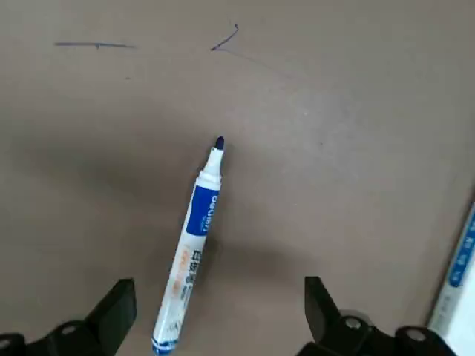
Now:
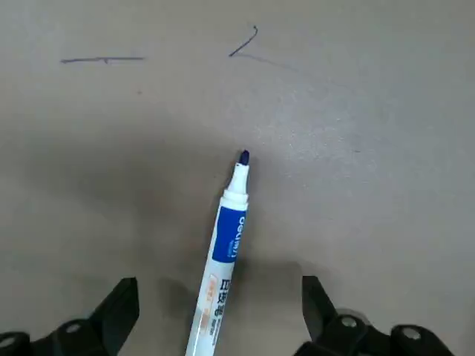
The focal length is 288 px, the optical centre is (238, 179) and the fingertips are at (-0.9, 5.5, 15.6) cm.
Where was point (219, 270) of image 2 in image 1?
[192, 242]
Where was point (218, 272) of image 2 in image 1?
[191, 244]
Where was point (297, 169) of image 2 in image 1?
[267, 158]
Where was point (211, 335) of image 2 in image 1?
[181, 300]
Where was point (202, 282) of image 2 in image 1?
[176, 253]
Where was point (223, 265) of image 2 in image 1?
[196, 237]
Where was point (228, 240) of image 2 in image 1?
[201, 216]
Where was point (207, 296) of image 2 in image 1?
[179, 264]
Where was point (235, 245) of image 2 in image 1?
[207, 221]
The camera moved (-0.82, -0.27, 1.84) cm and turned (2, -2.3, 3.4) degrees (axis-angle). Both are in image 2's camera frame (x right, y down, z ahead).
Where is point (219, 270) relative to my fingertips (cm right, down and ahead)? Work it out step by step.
Same point in image 1: (192, 242)
Lens distortion: small
Corrected for the turn = (192, 242) rotated by (-2, 2.3, -3.4) degrees = (208, 255)
Disparity in y = 255 − 270 = -15 px
Pixels from centre = 255 − 179 = 76 px
Depth = (focal length × move down − pixels from centre × move ahead) / disparity = (288 × (-0.27) − 76 × 1.84) / (-15) = (-77.76 − 139.84) / (-15) = -217.6 / (-15) = 14.5 cm
Right of the camera = (x − centre x) × depth / focal length = (219 − 238) × 14.5 / 288 = -1.0 cm
Down from the camera = (y − centre y) × depth / focal length = (270 − 179) × 14.5 / 288 = 4.6 cm
Offset = (right, down, depth) − fingertips = (-1.0, 4.6, 14.5) − (-0.9, 5.5, 15.6) = (-0.1, -0.9, -1.1) cm
Between the fingers? yes
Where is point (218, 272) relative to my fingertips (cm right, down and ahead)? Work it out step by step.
Same point in image 1: (191, 244)
Lens distortion: small
Corrected for the turn = (191, 244) rotated by (-2, 2.3, -3.4) degrees = (207, 257)
Disparity in y = 257 − 272 = -15 px
Pixels from centre = 257 − 179 = 78 px
Depth = (focal length × move down − pixels from centre × move ahead) / disparity = (288 × (-0.27) − 78 × 1.84) / (-15) = (-77.76 − 143.52) / (-15) = -221.28 / (-15) = 14.8 cm
Right of the camera = (x − centre x) × depth / focal length = (218 − 238) × 14.8 / 288 = -1.0 cm
Down from the camera = (y − centre y) × depth / focal length = (272 − 179) × 14.8 / 288 = 4.8 cm
Offset = (right, down, depth) − fingertips = (-1.0, 4.8, 14.8) − (-0.9, 5.5, 15.6) = (-0.1, -0.7, -0.8) cm
Between the fingers? yes
